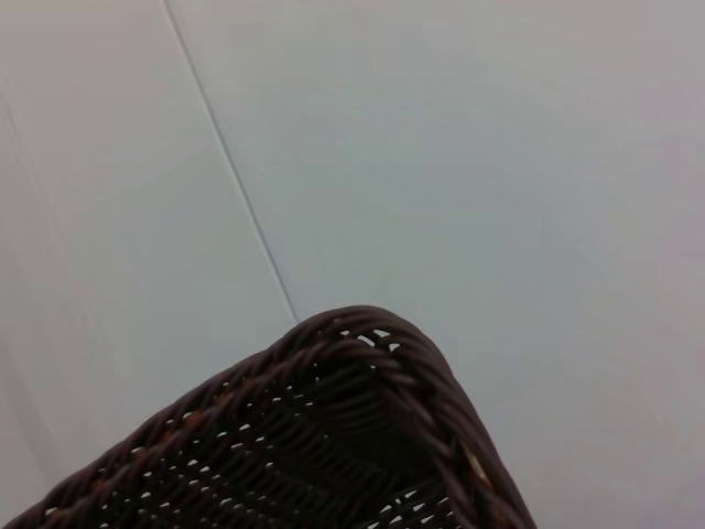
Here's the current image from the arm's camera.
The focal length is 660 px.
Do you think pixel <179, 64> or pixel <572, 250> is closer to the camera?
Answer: pixel <572, 250>
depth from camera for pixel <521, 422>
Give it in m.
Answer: 0.471
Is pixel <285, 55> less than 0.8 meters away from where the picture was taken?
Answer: Yes
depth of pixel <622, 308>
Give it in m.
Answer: 0.444
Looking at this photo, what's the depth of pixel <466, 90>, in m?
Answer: 0.455
